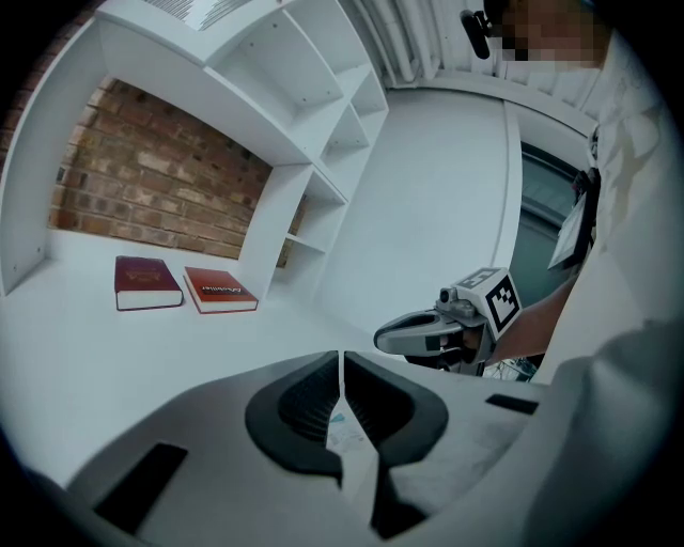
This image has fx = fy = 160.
Operator: Point (339, 302) closer than point (227, 313)?
Robot: Nope.
Operator: which one is more distant point (327, 281) or point (453, 326)
Use a full sentence.
Robot: Comparing how far point (327, 281) and point (453, 326) are from the camera, the farther is point (327, 281).
Operator: closer to camera: point (449, 270) or point (306, 135)? Use a full sentence.
Robot: Between point (306, 135) and point (449, 270), the nearer to the camera turns out to be point (306, 135).
Operator: please estimate depth for point (472, 243)
No need to be exact. Use a full sentence.
Robot: Point (472, 243) appears at a camera distance of 30 in.
Operator: Distance of point (227, 313) relative to point (306, 135)? No need to be exact. Use a full sentence.
Robot: A straight line from point (306, 135) to point (227, 313) would be 26 in long.
Operator: how far between point (449, 270) and point (472, 243)
No need to be exact. Use a full sentence.
Robot: Measured in 3D, the distance from point (449, 270) to point (472, 243) is 9 in.
